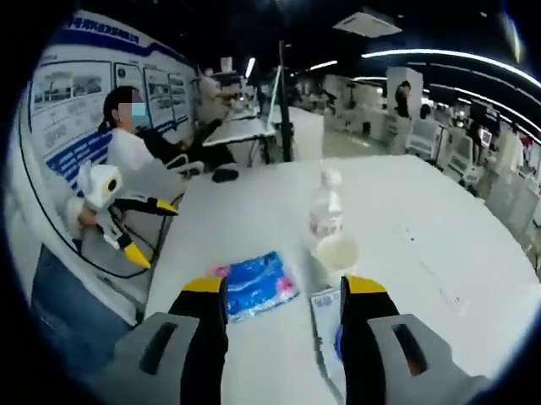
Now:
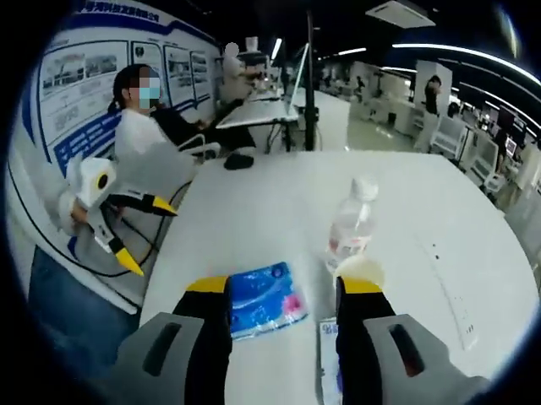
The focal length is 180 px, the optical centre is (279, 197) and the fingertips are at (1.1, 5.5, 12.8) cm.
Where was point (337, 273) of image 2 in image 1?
[320, 255]
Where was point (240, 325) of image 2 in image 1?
[240, 306]
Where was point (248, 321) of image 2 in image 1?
[248, 302]
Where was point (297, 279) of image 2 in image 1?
[287, 263]
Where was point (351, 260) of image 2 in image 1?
[328, 239]
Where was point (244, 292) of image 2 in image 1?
[242, 276]
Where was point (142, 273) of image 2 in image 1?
[149, 267]
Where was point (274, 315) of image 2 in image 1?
[270, 295]
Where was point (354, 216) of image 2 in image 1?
[327, 201]
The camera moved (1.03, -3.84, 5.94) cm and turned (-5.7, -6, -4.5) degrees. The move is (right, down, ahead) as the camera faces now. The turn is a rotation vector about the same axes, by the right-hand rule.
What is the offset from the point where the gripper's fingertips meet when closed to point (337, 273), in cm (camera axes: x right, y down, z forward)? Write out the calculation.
Match in image 1: (320, 255)
Lens distortion: too large to triangulate
Depth by eye ≈ 19.8 cm
Right of the camera ≈ 7.1 cm
Down from the camera ≈ 9.4 cm
From the fingertips = (right, down, depth) - fingertips = (7.1, 9.4, 19.8) - (1.1, 5.5, 12.8) = (6.0, 3.9, 7.0) cm
Would closing now pinch that exact spot? no
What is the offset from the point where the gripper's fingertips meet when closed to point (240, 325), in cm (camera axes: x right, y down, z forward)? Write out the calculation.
Match in image 1: (240, 306)
Lens distortion: too large to triangulate
Depth by eye ≈ 20.4 cm
Right of the camera ≈ -5.6 cm
Down from the camera ≈ 18.4 cm
From the fingertips = (right, down, depth) - fingertips = (-5.6, 18.4, 20.4) - (1.1, 5.5, 12.8) = (-6.7, 12.9, 7.6) cm
Would closing now pinch that exact spot? no
